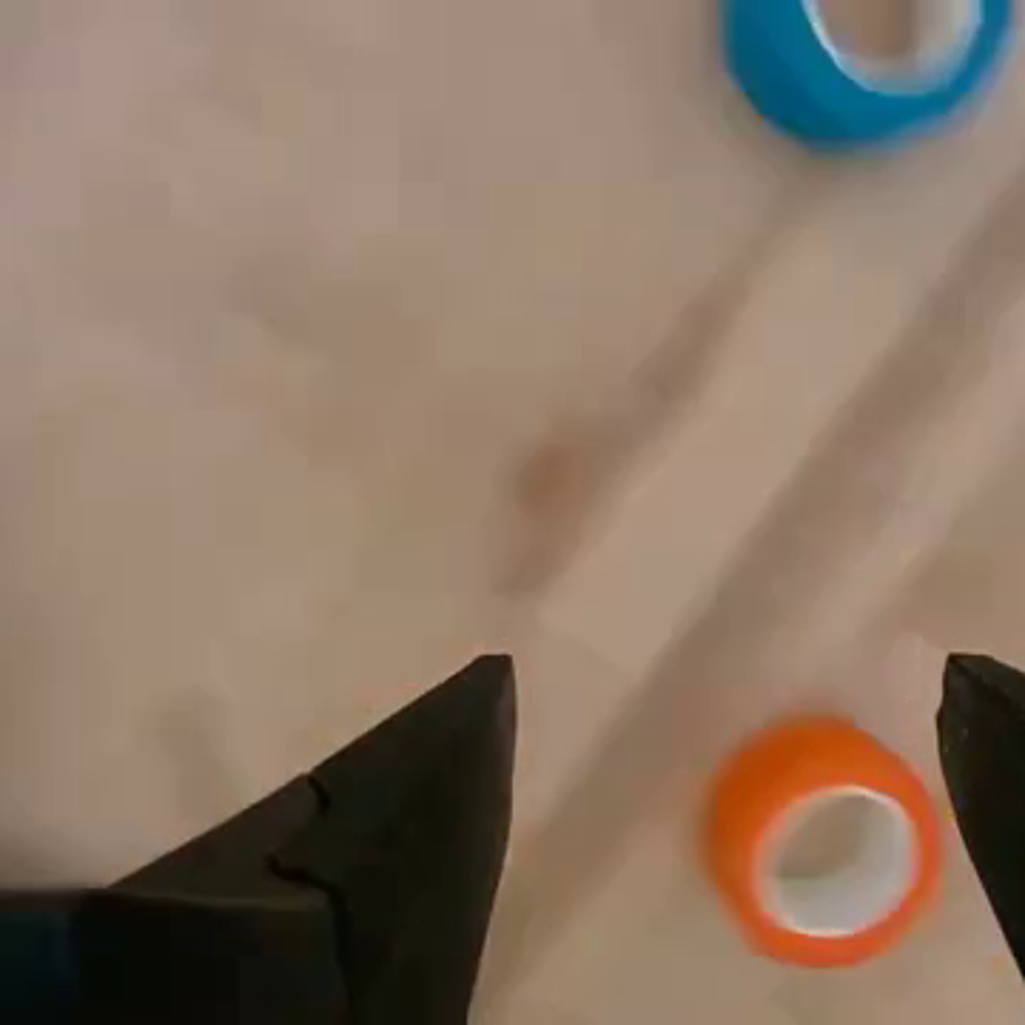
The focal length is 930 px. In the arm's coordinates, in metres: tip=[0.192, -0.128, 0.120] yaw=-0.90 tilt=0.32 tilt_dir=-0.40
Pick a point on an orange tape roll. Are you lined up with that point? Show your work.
Orange tape roll: at (824, 838)
Spot straight below the gripper: (537, 507)
Offset right in the image ≈ 0.075 m
Offset up in the image ≈ -0.095 m
Image right, in the arm's axes = (cos(yaw), sin(yaw)) = (cos(-0.90), sin(-0.90)) = (0.622, -0.783)
Image up, in the arm's axes = (-sin(yaw), cos(yaw)) = (0.783, 0.622)
Move = offset right × image right + offset up × image up = 0.075 × (0.622, -0.783) + (-0.095) × (0.783, 0.622) = (-0.028, -0.118) m
Goal = tip + move = (0.192, -0.128) + (-0.028, -0.118) = (0.164, -0.246) m
Distance to move = √((-0.028)² + (-0.118)²) = 0.121 m
Lined up (within 0.02 m)? 0.121 ≥ 0.02, so no
